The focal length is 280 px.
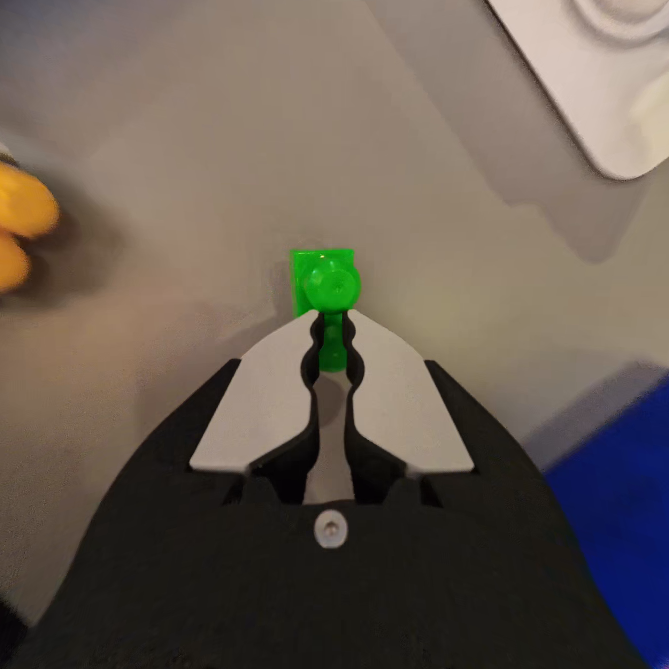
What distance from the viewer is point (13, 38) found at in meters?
0.172

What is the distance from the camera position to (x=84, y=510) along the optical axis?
181 millimetres

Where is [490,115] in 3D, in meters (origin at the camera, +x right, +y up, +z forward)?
(0.106, 0.149, 0.191)

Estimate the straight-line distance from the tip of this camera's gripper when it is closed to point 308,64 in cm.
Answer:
17.1

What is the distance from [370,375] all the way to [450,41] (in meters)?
0.240

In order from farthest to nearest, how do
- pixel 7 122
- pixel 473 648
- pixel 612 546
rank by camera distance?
pixel 7 122, pixel 612 546, pixel 473 648

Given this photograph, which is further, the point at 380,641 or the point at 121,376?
the point at 121,376

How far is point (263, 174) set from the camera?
18.4 cm

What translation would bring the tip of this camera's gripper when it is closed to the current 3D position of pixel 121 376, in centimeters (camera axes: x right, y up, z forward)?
(-13.6, -3.7, 3.7)

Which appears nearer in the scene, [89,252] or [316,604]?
[316,604]

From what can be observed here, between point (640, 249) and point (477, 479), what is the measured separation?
252 millimetres

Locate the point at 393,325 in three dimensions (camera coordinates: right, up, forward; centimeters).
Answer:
(4.1, 0.6, 19.3)

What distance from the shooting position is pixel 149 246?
180 mm

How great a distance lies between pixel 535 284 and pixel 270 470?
215mm

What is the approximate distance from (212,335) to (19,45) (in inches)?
8.31

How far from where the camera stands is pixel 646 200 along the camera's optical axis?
19.9 centimetres

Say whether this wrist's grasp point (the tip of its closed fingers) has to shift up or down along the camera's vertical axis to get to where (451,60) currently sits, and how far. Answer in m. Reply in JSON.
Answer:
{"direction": "up", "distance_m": 0.174}

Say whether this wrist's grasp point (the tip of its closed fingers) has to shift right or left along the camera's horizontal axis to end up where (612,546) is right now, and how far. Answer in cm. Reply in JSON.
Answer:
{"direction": "right", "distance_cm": 13.7}

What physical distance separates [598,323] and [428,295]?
127mm

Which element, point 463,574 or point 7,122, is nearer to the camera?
point 463,574

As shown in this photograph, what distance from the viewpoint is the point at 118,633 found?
3.8cm

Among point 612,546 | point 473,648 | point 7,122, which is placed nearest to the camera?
point 473,648

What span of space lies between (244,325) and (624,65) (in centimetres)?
31.1

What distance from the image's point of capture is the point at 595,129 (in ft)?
0.626

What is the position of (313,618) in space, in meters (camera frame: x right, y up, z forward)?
(-0.003, -0.040, 0.040)

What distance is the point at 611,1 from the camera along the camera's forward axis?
181mm

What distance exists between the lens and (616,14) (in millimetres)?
183
